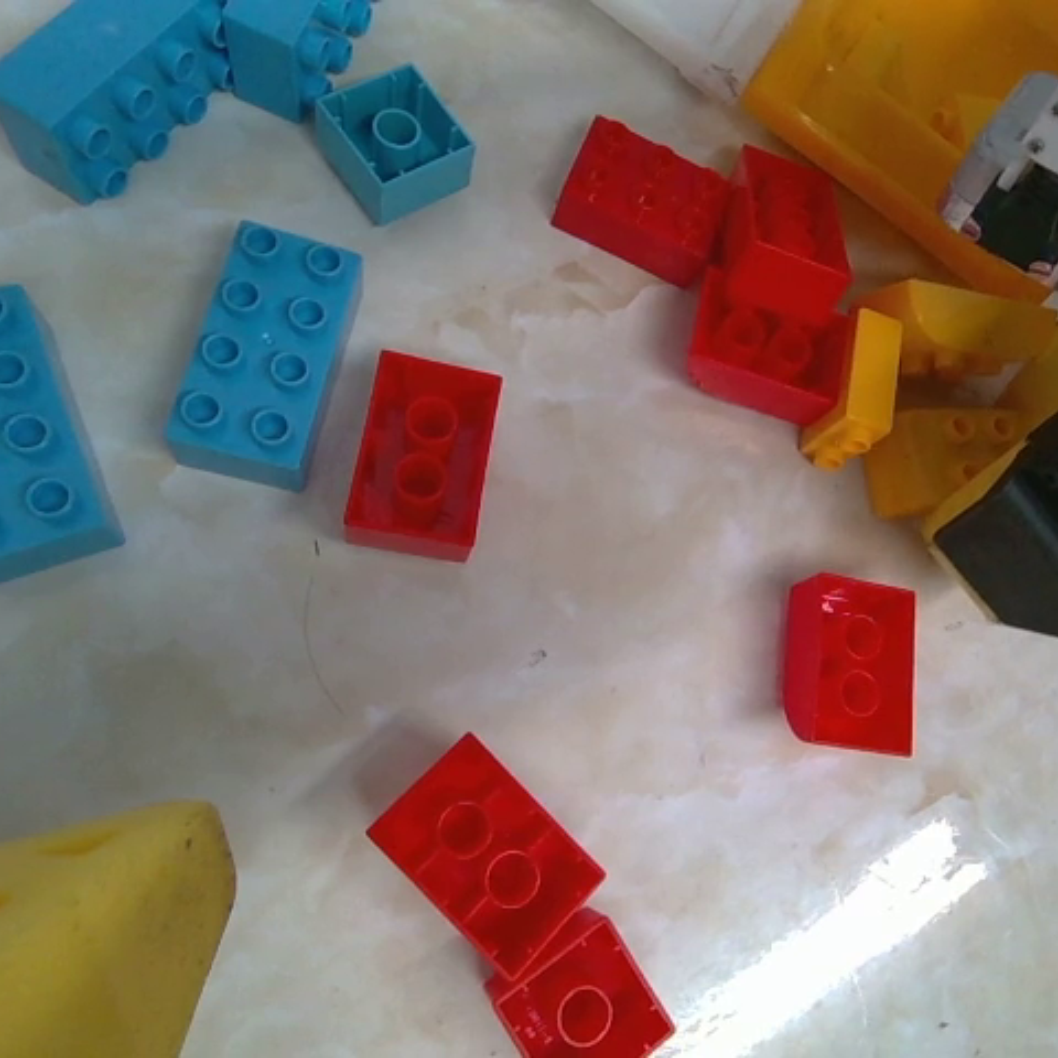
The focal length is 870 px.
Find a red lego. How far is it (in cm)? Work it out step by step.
Pixel: (417, 483)
Edges: (405, 551), (442, 365)
Size in the image = √((442 − 405)² + (551 − 365)²) = 190 px
True size ≈ 5.0 cm
Depth = focal length × true size ÷ size in the image = 870 × 5.0 ÷ 190 = 22.9 cm
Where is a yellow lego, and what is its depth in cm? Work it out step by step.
Pixel: (858, 419)
Edges: (829, 468), (895, 319)
Size in the image = √((895 − 829)² + (468 − 319)²) = 163 px
True size ≈ 4.9 cm
Depth = focal length × true size ÷ size in the image = 870 × 4.9 ÷ 163 = 26.2 cm
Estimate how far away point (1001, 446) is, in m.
0.27
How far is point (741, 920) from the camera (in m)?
0.24
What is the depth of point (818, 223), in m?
0.27
